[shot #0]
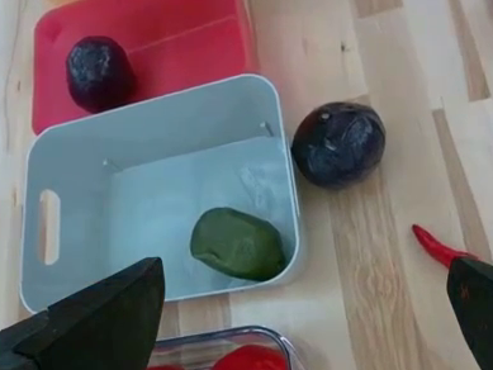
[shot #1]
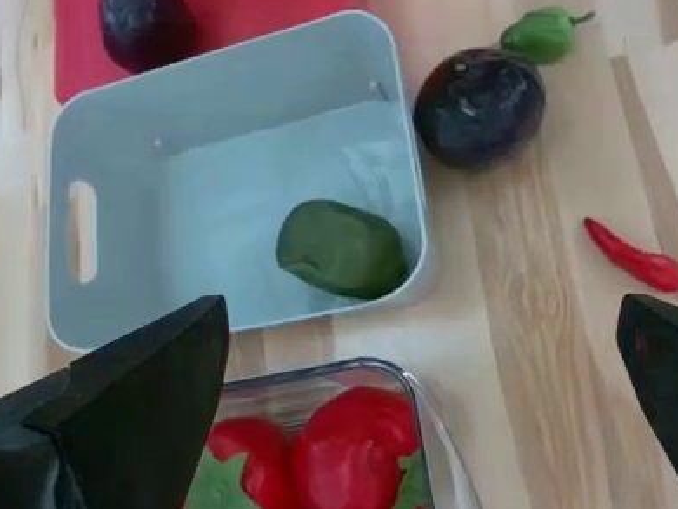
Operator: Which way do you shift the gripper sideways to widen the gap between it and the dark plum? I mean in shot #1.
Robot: left
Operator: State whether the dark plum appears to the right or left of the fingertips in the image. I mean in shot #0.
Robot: right
